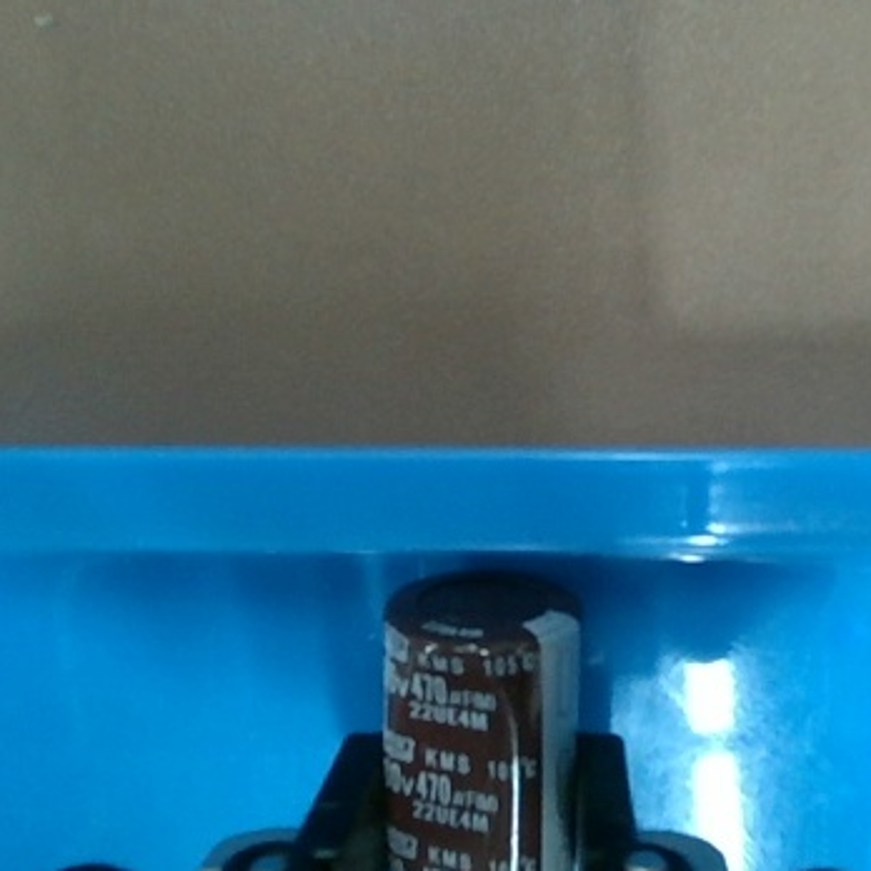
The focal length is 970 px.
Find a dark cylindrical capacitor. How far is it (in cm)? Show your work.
Location: (474, 779)
Edge pixels: (387, 790), (573, 795)
Span in pixels = √((573 - 387)² + (795 - 790)²) = 186 px
Actual span ≈ 2.7 cm
Distance from the camera = focal length × actual span / span in pixels = 970 × 2.7 / 186 = 14.1 cm
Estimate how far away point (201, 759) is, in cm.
17.0
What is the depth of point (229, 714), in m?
0.17
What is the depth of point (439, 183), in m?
0.15
